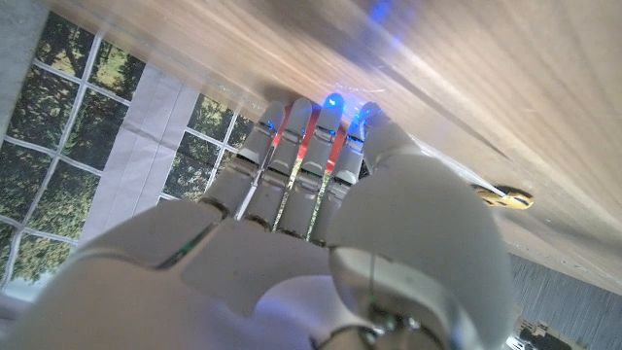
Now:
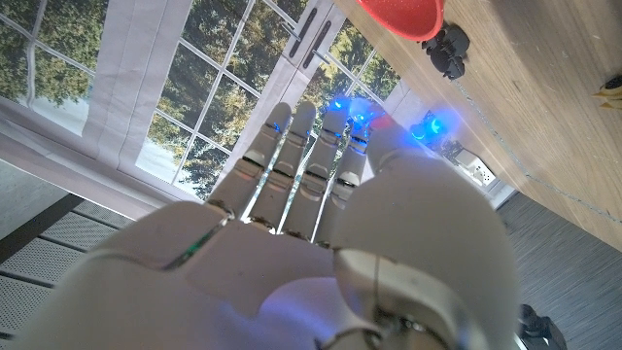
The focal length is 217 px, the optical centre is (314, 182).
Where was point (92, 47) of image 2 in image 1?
[79, 219]
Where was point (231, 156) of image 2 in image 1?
hidden
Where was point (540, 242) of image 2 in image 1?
[543, 281]
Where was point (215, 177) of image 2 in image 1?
hidden
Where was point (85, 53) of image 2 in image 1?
[70, 227]
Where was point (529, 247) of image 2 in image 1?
[536, 290]
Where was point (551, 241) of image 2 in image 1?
[552, 277]
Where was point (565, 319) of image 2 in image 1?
out of view
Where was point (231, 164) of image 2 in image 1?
hidden
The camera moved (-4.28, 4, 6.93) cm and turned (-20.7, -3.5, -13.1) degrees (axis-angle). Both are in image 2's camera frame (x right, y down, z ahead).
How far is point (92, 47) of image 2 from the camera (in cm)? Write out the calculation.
Match in image 1: (79, 219)
Lens distortion: small, but non-square pixels can throw off triangulation
Depth ≈ 54.5 cm
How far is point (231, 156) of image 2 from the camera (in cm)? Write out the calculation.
Match in image 1: hidden, so can't triangulate
Depth ≈ 70.5 cm
